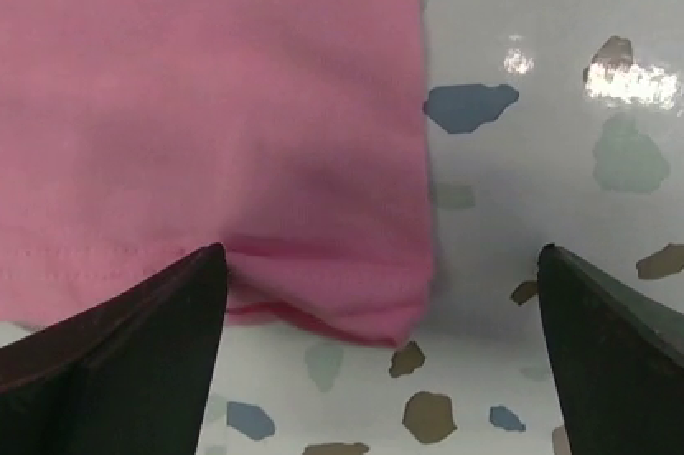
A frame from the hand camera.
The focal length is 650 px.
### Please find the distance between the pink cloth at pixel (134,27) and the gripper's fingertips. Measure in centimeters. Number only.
7.4

